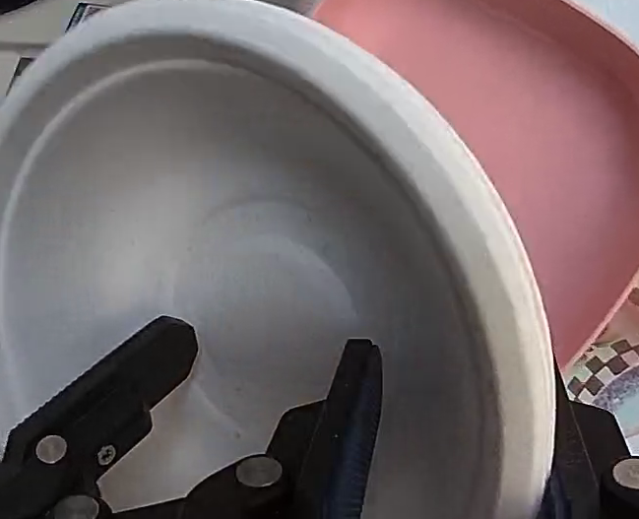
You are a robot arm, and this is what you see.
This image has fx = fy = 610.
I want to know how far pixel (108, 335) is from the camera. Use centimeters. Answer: Close to 15 centimeters.
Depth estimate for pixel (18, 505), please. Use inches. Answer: Close to 4 inches.
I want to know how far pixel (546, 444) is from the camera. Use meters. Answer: Looks like 0.08 meters.
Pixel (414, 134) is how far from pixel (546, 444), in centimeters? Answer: 5 centimeters
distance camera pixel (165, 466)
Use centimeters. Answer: Somewhere near 15 centimeters.
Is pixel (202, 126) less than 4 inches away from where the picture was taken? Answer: no
